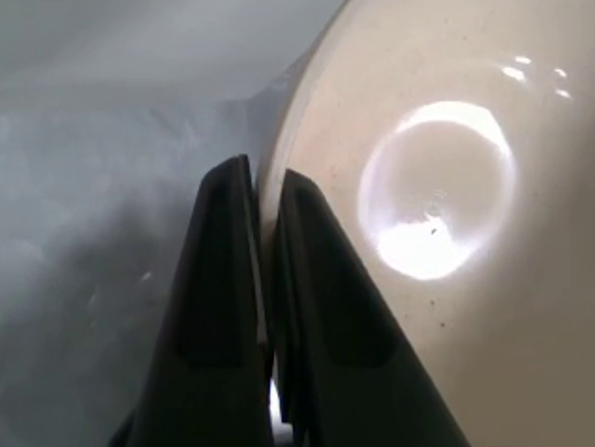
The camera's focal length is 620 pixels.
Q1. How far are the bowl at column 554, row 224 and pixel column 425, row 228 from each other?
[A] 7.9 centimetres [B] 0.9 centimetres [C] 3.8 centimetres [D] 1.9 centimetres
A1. C

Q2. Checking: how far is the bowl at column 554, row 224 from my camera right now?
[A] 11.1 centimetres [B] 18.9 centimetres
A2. B

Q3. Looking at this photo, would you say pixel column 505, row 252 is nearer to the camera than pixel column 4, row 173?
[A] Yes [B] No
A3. A

